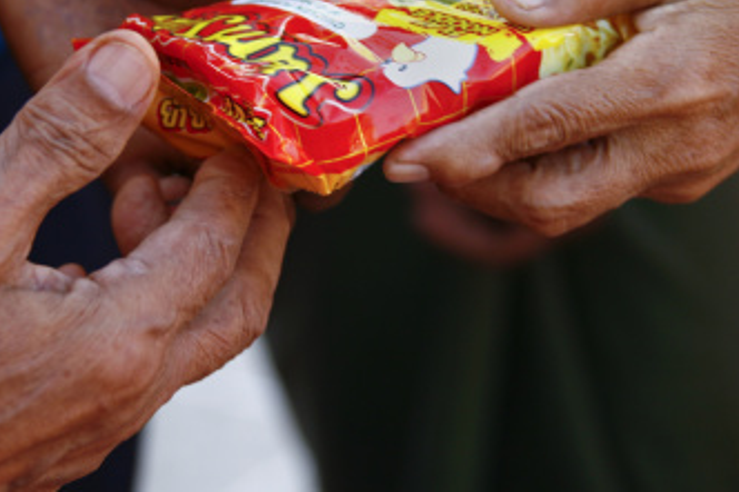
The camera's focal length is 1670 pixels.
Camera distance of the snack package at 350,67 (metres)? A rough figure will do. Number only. 0.38
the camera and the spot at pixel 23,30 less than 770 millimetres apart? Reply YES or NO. YES.
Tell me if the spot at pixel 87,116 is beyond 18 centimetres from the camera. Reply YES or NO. YES.
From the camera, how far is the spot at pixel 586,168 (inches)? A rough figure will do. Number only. 16
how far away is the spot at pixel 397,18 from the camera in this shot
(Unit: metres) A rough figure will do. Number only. 0.40
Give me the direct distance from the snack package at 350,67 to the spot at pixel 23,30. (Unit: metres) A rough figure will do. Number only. 0.11
